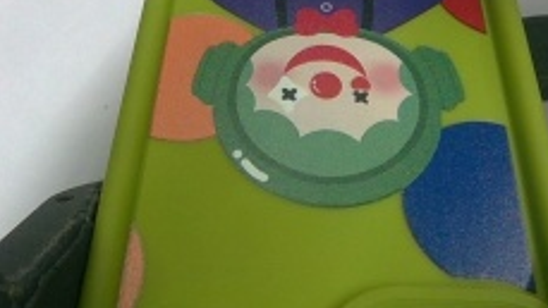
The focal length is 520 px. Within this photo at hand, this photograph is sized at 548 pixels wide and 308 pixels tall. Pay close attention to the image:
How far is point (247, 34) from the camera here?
0.089m

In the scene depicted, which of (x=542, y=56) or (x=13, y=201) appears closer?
(x=542, y=56)

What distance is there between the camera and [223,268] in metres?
0.070

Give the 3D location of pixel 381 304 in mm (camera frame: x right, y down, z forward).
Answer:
(14, 20, 67)

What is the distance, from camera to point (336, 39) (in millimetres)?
88

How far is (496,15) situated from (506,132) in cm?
2.2

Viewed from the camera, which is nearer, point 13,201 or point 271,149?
point 271,149

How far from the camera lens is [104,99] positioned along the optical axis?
19.8cm

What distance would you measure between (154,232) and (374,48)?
4.6cm

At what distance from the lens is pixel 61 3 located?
0.217m

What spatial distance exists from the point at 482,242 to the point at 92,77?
0.556ft

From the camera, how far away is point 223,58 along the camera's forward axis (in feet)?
0.286

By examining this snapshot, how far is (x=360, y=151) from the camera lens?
0.078 metres

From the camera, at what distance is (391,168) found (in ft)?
0.253

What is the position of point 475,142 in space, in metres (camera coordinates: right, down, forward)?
(0.031, -0.002, 0.079)

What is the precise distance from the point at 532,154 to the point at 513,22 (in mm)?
24

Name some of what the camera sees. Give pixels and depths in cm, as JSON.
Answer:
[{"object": "case", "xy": [329, 249], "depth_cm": 7.1}]

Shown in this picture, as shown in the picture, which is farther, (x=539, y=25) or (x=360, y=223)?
(x=539, y=25)
